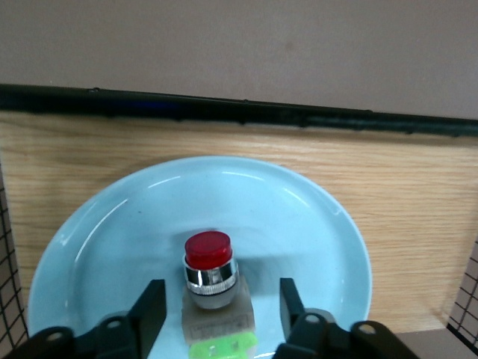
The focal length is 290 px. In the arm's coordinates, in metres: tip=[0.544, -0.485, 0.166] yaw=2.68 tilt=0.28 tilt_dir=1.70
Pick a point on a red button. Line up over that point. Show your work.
Red button: at (208, 248)
Going straight down, the gripper lands at: (223, 292)
Error right in the picture ~ -0.007 m
Error up in the picture ~ 0.034 m
Picture right, in the arm's axes = (cos(yaw), sin(yaw)) = (cos(2.68), sin(2.68)) = (-0.895, 0.445)
Picture up, in the arm's axes = (-sin(yaw), cos(yaw)) = (-0.445, -0.895)
Move = error right * picture right + error up * picture up = -0.007 * (-0.895, 0.445) + 0.034 * (-0.445, -0.895) = (-0.009, -0.034) m
New position = tip + move = (0.544, -0.485) + (-0.009, -0.034) = (0.535, -0.519) m
Distance to move = sqrt((-0.009)**2 + (-0.034)**2) = 0.035 m
Lined up before moving (within 0.02 m)? 0.035 >= 0.02, so no
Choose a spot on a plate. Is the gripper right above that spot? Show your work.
Plate: at (287, 228)
Going straight down, the gripper lands at: (223, 292)
Error right in the picture ~ 0.040 m
Error up in the picture ~ 0.032 m
Picture right, in the arm's axes = (cos(yaw), sin(yaw)) = (cos(2.68), sin(2.68)) = (-0.895, 0.445)
Picture up, in the arm's axes = (-sin(yaw), cos(yaw)) = (-0.445, -0.895)
Move = error right * picture right + error up * picture up = 0.040 * (-0.895, 0.445) + 0.032 * (-0.445, -0.895) = (-0.050, -0.011) m
New position = tip + move = (0.544, -0.485) + (-0.050, -0.011) = (0.494, -0.496) m
Distance to move = sqrt((-0.050)**2 + (-0.011)**2) = 0.051 m
Lined up (within 0.02 m)? 0.051 >= 0.02, so no
